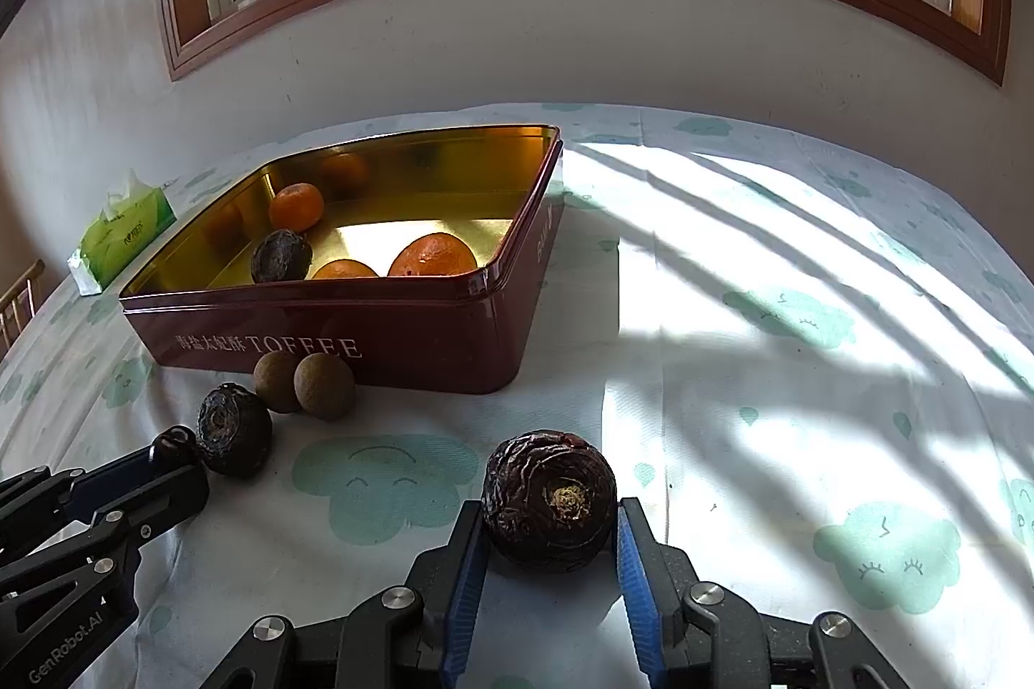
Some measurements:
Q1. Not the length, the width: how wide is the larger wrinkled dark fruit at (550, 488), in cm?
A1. Approximately 3.5 centimeters

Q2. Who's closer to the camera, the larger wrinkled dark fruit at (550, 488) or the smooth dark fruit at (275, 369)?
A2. The larger wrinkled dark fruit

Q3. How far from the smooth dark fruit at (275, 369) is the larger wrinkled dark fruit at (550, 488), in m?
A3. Approximately 0.118 meters

